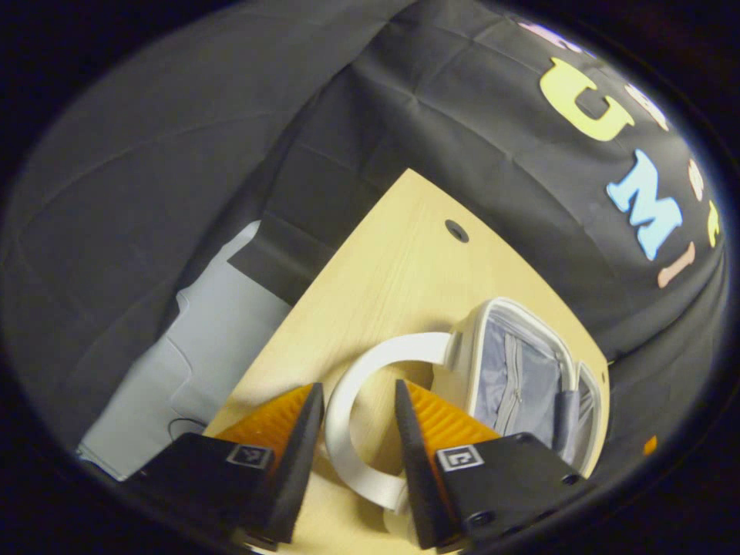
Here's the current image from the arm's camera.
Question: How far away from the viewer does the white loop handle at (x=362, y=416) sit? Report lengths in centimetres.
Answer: 18.8 centimetres

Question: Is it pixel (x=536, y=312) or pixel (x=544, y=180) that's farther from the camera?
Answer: pixel (x=544, y=180)

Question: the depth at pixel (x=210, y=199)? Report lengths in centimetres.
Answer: 53.8 centimetres

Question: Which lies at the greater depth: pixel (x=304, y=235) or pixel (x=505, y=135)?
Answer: pixel (x=304, y=235)

